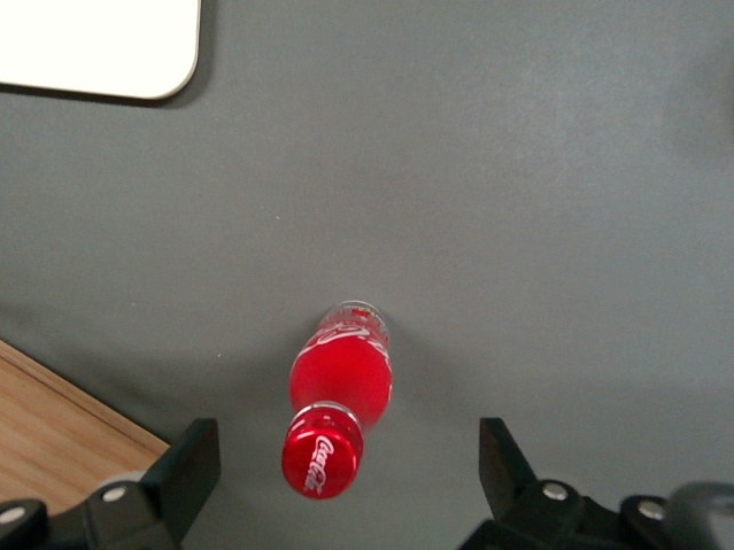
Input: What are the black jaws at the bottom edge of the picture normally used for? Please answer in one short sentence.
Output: They are normally used for grasping and holding objects.
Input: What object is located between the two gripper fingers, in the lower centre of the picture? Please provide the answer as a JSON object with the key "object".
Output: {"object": "bottle"}
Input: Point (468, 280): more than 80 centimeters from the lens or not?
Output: No.
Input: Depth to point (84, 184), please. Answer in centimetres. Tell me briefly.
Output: About 32.1 centimeters.
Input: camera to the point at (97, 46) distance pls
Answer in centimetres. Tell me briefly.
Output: 30.7 centimeters or so.
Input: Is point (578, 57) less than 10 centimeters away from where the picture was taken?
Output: No.
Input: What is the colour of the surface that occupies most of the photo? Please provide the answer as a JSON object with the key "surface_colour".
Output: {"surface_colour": "grey"}
